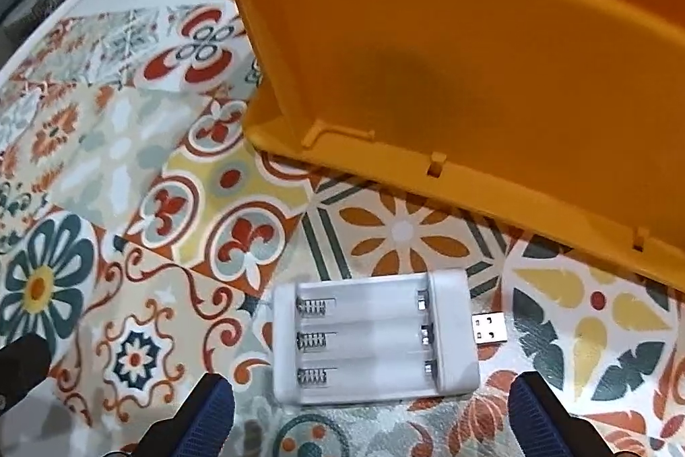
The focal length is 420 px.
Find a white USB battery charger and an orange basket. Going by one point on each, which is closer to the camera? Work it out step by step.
White USB battery charger: pixel (375, 341), depth: about 15.7 cm
Orange basket: pixel (533, 54), depth: about 9.7 cm
Depths: 9.7 < 15.7
Answer: orange basket
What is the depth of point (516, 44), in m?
0.096
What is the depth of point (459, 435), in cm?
14.7
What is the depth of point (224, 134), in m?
0.211
